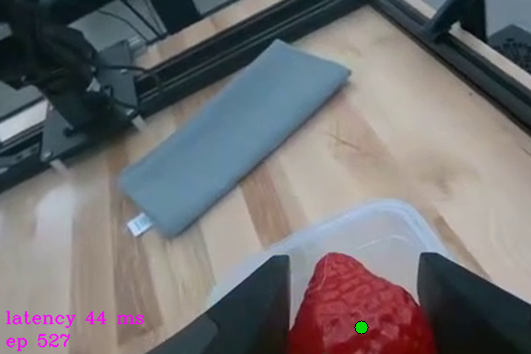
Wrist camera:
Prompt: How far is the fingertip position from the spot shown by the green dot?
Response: around 0.024 m

